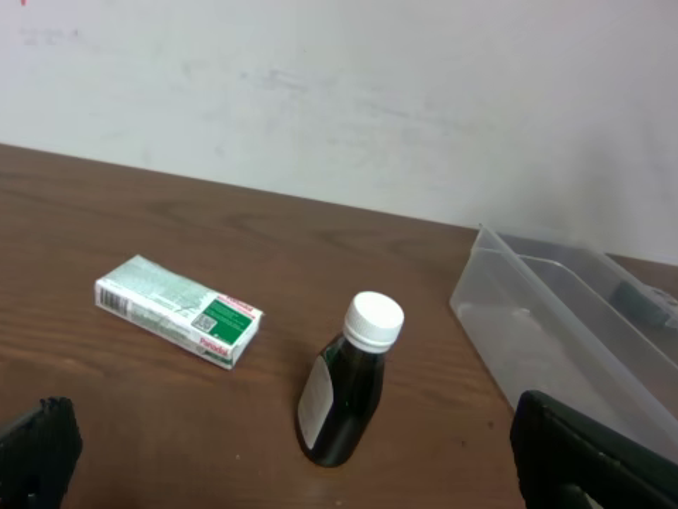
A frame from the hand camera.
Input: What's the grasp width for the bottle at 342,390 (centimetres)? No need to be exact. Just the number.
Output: 4
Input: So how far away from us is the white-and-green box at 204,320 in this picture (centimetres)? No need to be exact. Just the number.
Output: 33
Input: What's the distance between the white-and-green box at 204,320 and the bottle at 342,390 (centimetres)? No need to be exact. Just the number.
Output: 12
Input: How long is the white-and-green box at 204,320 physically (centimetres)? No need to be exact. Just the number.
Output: 12
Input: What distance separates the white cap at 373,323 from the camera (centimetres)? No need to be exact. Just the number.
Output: 24
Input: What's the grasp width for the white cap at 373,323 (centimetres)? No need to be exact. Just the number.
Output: 3
